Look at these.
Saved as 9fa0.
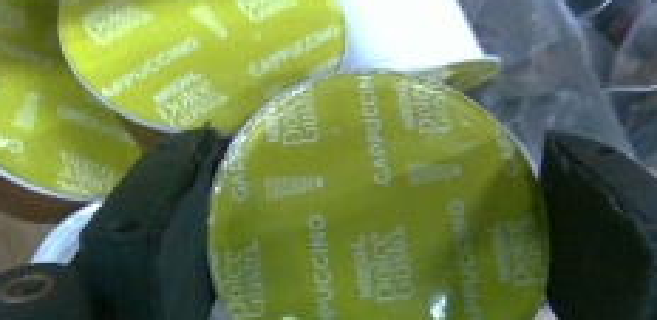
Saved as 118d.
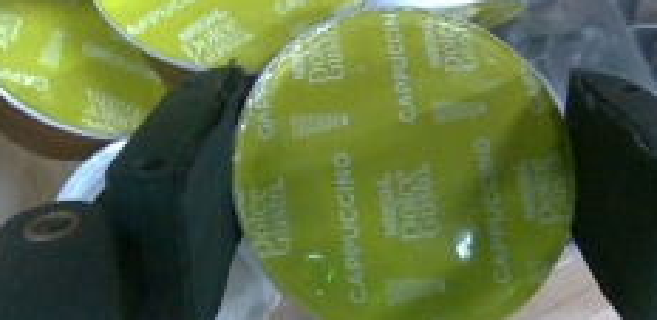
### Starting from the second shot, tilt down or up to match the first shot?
up

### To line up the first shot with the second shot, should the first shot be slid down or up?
up

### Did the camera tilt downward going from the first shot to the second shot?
yes

